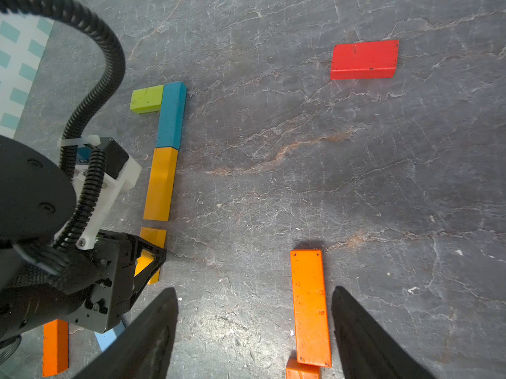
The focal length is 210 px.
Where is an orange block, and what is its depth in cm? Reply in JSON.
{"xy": [313, 349], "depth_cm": 18.8}
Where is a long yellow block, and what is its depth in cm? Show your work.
Pixel: (166, 154)
Edges: (149, 181), (173, 185)
Size in the image = √((173 − 149)² + (185 − 181)²) = 24 px
Physical size ≈ 3.3 cm
Distance = focal length × physical size / size in the image = 210 × 3.3 / 24 = 28.9 cm
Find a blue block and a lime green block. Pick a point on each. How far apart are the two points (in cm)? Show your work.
Blue block: at (174, 90), depth ≈ 29.7 cm
Lime green block: at (147, 98), depth ≈ 31.4 cm
Gap across the image ≈ 4.7 cm
Depth gap = 31.4 − 29.7 = 1.7 cm
Straight-line distance = √(gap across the image² + depth gap²) = √(4.7² + 1.7²) = 5.0 cm
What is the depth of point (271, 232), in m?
0.230
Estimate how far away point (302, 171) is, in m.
0.231
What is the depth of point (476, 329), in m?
0.164
